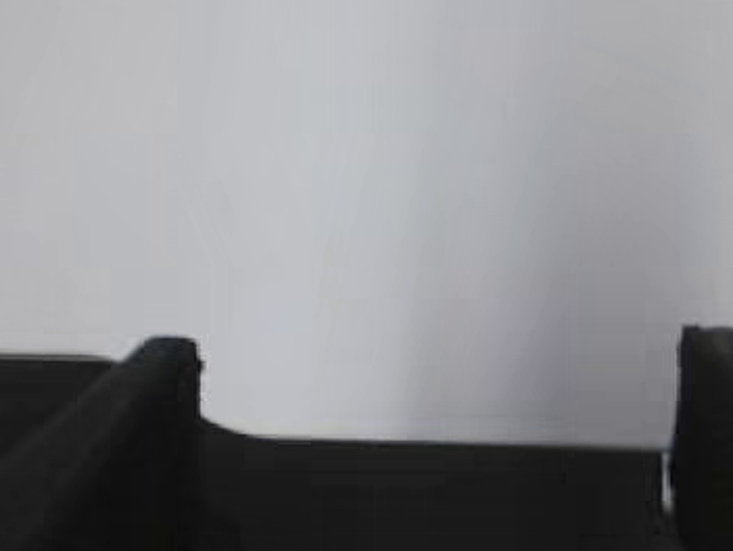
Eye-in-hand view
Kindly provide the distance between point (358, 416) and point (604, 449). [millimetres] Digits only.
79
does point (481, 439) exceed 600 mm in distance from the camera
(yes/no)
No
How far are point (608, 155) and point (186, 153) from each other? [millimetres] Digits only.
147
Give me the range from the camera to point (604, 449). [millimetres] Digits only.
326
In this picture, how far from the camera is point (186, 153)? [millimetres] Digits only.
362
